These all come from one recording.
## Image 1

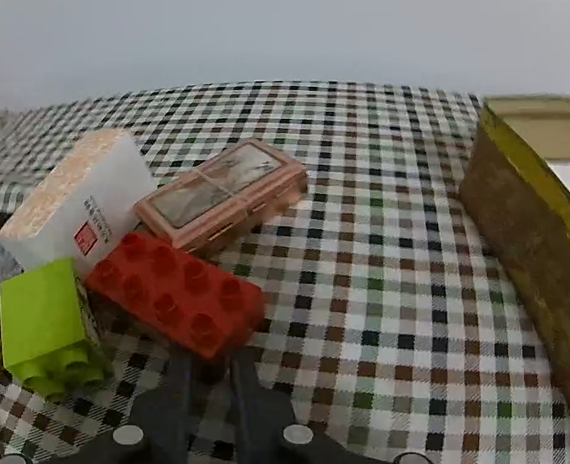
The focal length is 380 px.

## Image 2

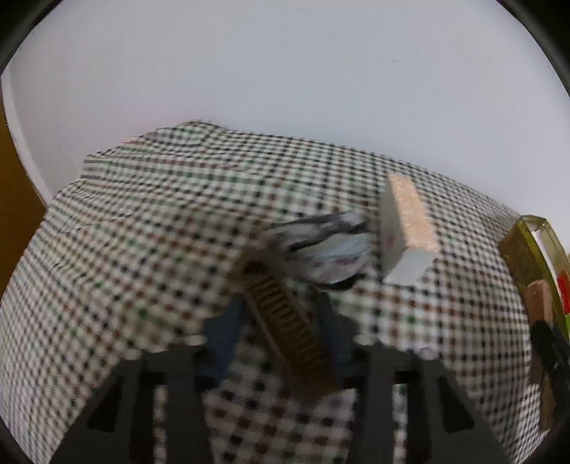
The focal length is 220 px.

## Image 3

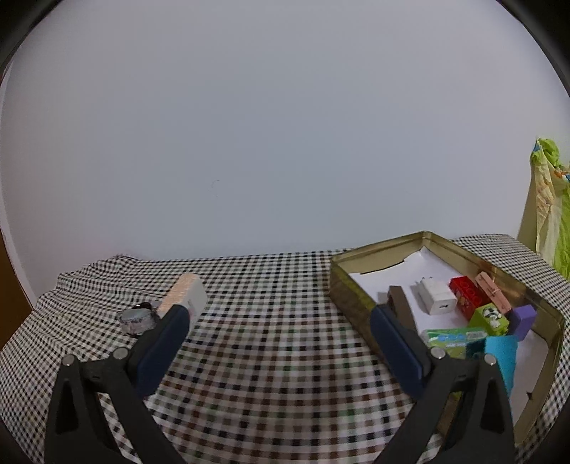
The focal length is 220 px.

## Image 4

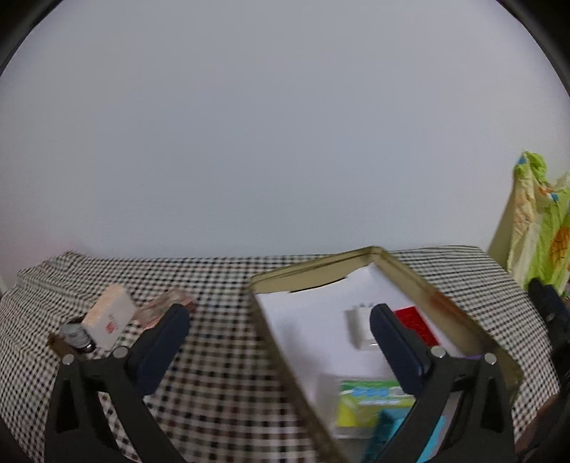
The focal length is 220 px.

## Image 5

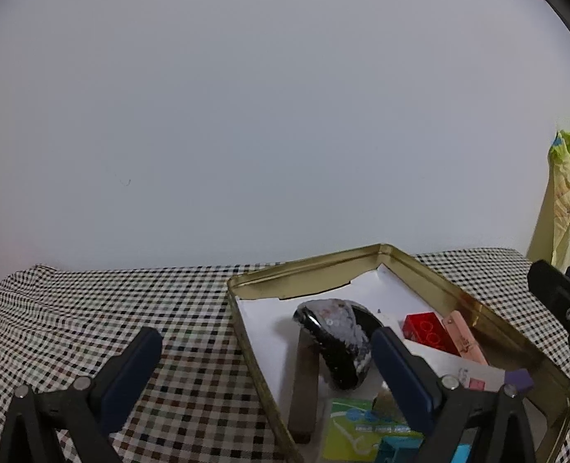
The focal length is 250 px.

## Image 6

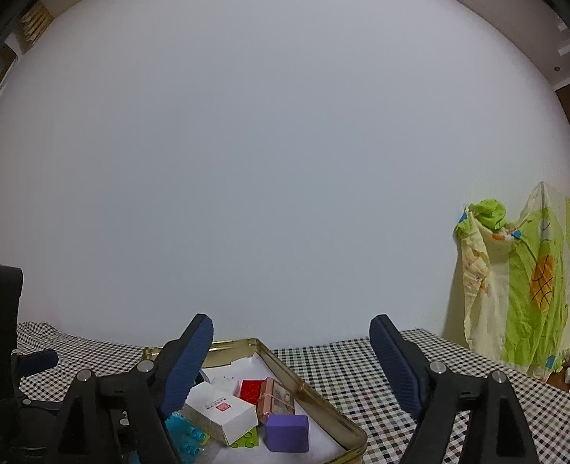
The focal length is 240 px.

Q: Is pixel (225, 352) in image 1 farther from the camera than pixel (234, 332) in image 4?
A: No.
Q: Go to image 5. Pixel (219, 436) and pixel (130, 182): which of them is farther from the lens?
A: Pixel (130, 182).
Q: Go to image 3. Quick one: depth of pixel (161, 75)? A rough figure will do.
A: 27 cm.
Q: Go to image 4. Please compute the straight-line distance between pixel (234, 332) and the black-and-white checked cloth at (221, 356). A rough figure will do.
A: 4 cm.
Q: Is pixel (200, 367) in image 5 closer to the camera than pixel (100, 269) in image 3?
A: Yes.
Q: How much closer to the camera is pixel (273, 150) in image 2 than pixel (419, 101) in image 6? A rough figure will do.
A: 24 cm.
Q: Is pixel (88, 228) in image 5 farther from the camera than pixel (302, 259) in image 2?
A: Yes.
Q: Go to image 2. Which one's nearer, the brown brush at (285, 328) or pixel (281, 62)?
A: The brown brush at (285, 328).
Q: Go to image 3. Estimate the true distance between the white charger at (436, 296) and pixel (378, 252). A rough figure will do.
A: 12 cm.
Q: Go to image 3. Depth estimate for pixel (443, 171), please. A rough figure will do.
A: 35 cm.
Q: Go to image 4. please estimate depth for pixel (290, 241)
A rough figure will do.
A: 39 cm.
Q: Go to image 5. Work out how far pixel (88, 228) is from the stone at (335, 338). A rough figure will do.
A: 38 cm.
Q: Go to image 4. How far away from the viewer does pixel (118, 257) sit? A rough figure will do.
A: 38 cm.
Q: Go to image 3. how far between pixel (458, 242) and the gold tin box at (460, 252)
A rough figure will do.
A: 20 cm.
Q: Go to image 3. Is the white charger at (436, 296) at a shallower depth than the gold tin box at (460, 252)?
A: Yes.
